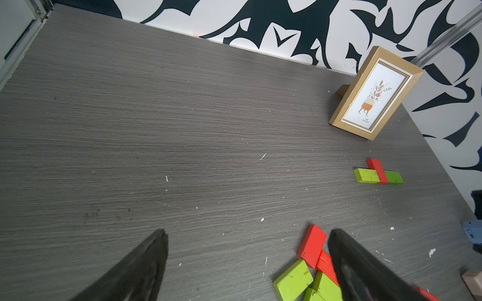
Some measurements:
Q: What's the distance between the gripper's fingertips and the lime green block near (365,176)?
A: 0.428m
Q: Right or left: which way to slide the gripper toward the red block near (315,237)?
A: right
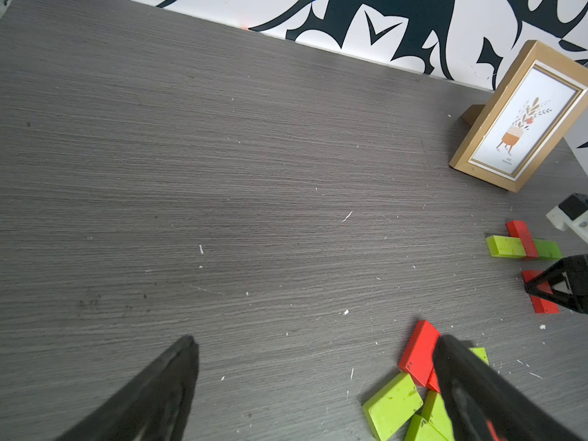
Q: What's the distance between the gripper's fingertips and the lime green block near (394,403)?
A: 0.220m
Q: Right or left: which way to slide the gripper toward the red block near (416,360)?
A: right
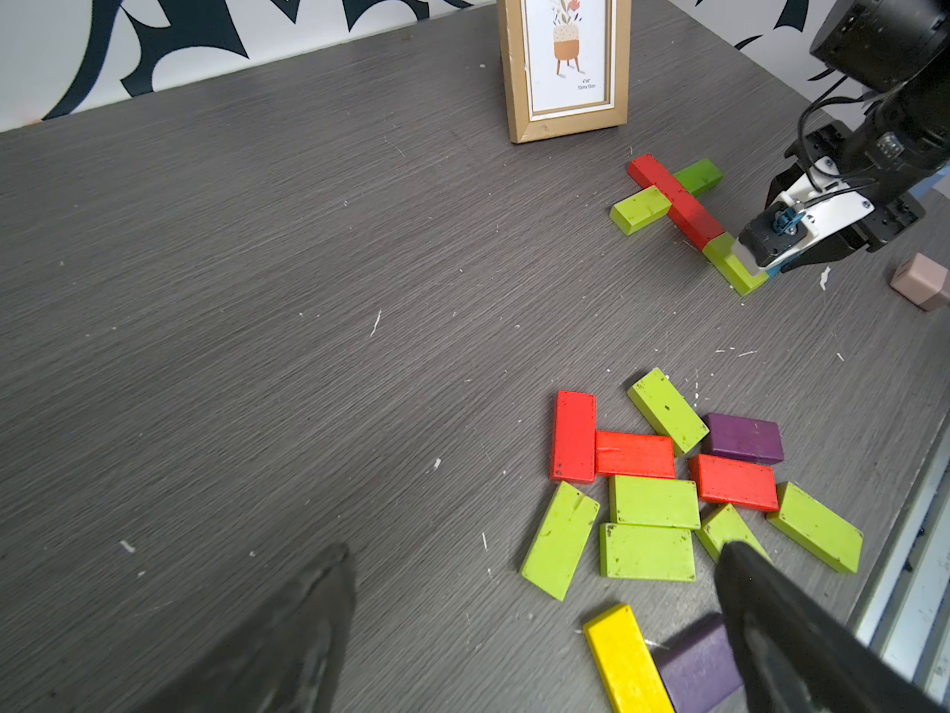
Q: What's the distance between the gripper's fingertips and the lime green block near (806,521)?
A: 0.277m
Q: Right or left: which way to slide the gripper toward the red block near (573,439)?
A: right
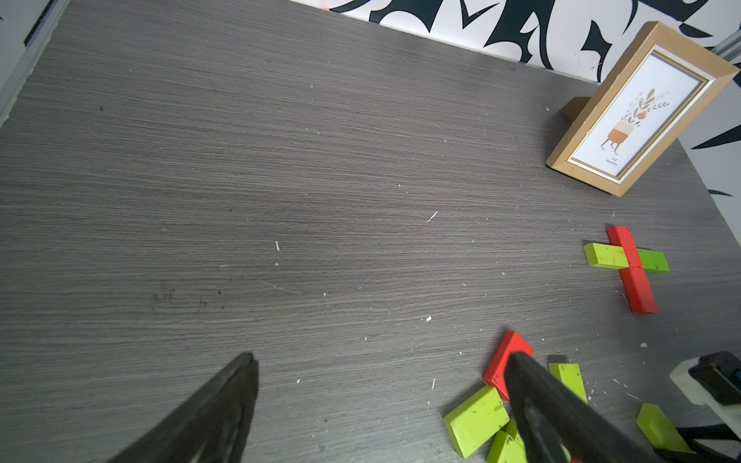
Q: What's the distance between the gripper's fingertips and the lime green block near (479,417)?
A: 0.217m
